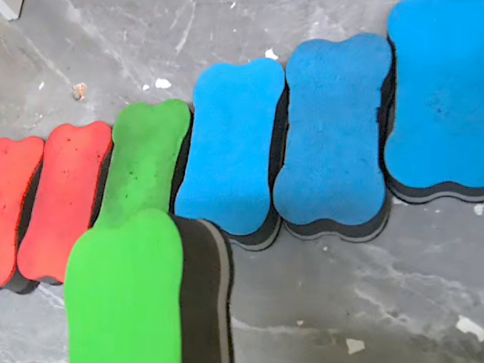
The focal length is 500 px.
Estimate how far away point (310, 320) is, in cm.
18.3
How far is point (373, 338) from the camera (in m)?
0.17
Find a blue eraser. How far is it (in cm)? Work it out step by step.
Pixel: (233, 157)
Edges: (190, 150), (278, 154)
Apparent size = √((278 − 190)² + (154 − 150)²) = 88 px
True size ≈ 3.5 cm
Distance = focal length × true size ÷ apparent size = 500 × 3.5 ÷ 88 = 19.9 cm
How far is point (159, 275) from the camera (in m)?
0.10
